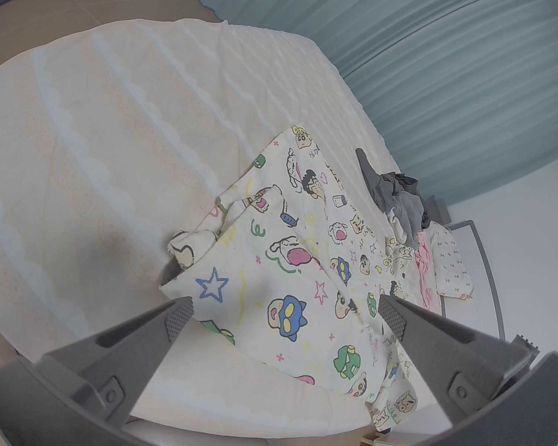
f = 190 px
<question>distance from camera to the spot at (132, 88), in inches? Format: JSON</question>
<answer>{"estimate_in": 5.3}</answer>
<question>Estimate how far from the lens the spot at (155, 332) is. Report lengths in inches. Format: JSON</question>
<answer>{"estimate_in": 2.4}</answer>
<question>Estimate how far from the lens the spot at (121, 318) is. Report lengths in inches. Format: JSON</question>
<answer>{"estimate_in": 3.8}</answer>
<question>How much more remote from the camera is the spot at (381, 161) than the spot at (271, 110), in inches? Format: JSON</question>
<answer>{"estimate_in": 19.6}</answer>
<question>Depth of the spot at (315, 365) from the viewer, in inches? Format: JSON</question>
<answer>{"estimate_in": 7.2}</answer>
